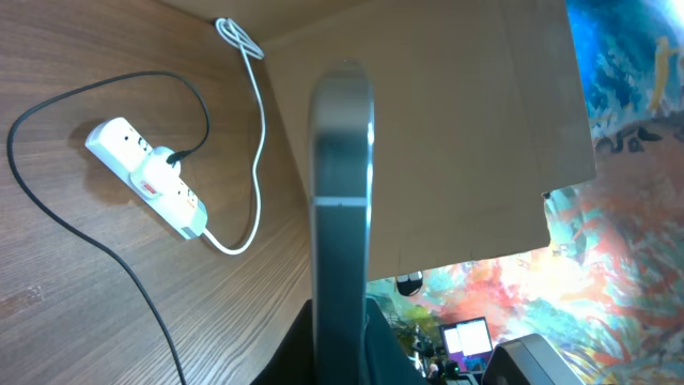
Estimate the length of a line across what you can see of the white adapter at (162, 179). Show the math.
Physical span ≈ 20.5 cm
Edge pixels: (101, 123), (206, 220)
Span in pixels = sqrt((206 - 101)^2 + (220 - 123)^2) = 143 px
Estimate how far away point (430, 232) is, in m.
1.008
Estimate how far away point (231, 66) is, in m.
0.814
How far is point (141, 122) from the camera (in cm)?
51.6
